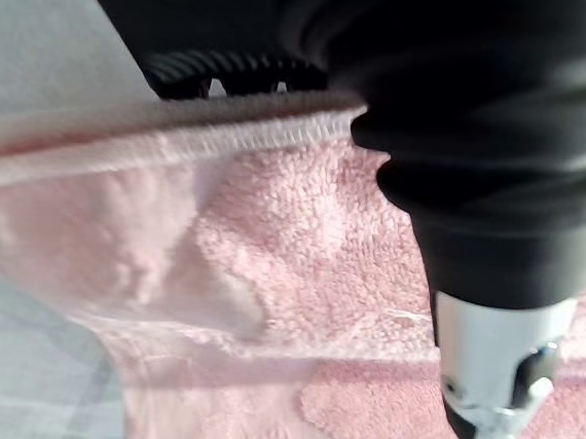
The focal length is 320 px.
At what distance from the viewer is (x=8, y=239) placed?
152 mm

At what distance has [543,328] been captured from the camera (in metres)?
0.065

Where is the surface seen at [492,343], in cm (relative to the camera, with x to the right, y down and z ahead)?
(4.5, 2.8, 7.0)

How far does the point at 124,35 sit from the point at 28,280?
0.150 m

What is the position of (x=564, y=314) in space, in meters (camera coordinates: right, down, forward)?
(0.056, 0.020, 0.064)

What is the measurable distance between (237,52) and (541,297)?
0.259ft

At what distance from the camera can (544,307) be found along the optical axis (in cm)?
6.2

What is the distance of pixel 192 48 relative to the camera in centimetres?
7.4

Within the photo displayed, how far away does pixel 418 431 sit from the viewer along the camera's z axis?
6.64 inches

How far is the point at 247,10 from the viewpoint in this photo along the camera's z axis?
6.1 centimetres

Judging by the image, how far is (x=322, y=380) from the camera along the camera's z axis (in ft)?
0.585

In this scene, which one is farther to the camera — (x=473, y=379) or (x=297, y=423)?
(x=297, y=423)

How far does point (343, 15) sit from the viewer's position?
5.5 centimetres

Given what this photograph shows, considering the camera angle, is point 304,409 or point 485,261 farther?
point 304,409

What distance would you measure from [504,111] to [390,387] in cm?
16.7

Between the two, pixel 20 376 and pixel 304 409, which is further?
pixel 20 376
